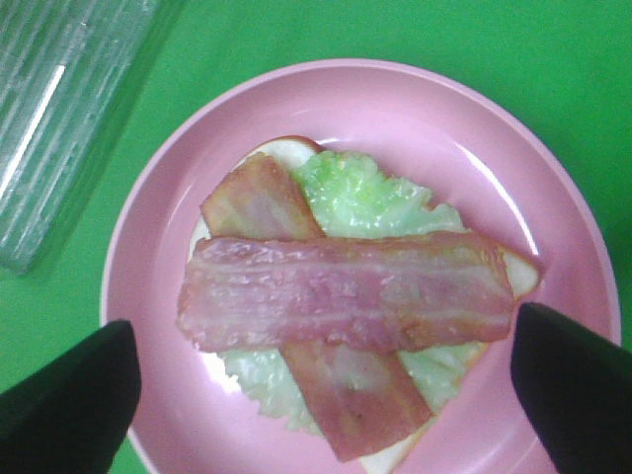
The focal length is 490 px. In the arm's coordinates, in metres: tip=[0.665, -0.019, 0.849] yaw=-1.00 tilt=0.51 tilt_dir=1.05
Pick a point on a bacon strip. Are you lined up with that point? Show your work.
Bacon strip: pixel (413, 291)
Going straight down, the gripper lands at: (360, 313)
Gap right in the picture ~ 0.020 m
Gap up in the picture ~ 0.010 m
Picture right, in the arm's axes = (cos(yaw), sin(yaw)) = (cos(-1.00), sin(-1.00)) = (0.540, -0.841)
Picture up, in the arm's axes = (-sin(yaw), cos(yaw)) = (0.841, 0.540)
Move = gap right * picture right + gap up * picture up = 0.020 * (0.540, -0.841) + 0.010 * (0.841, 0.540) = (0.019, -0.011) m
Target = tip + move = (0.665, -0.019) + (0.019, -0.011) = (0.684, -0.030) m
Distance to move = sqrt(0.019**2 + (-0.011)**2) = 0.022 m
Lined up (within 0.02 m)? 0.022 >= 0.02, so no
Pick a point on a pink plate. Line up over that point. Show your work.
Pink plate: pixel (433, 132)
Going straight down, the gripper lands at: (360, 313)
Gap right in the picture ~ 0.029 m
Gap up in the picture ~ 0.074 m
Picture right, in the arm's axes = (cos(yaw), sin(yaw)) = (cos(-1.00), sin(-1.00)) = (0.540, -0.841)
Picture up, in the arm's axes = (-sin(yaw), cos(yaw)) = (0.841, 0.540)
Move = gap right * picture right + gap up * picture up = 0.029 * (0.540, -0.841) + 0.074 * (0.841, 0.540) = (0.078, 0.016) m
Target = tip + move = (0.665, -0.019) + (0.078, 0.016) = (0.743, -0.003) m
Distance to move = sqrt(0.078**2 + 0.016**2) = 0.080 m
Lined up before moving (within 0.02 m)? 0.080 >= 0.02, so no
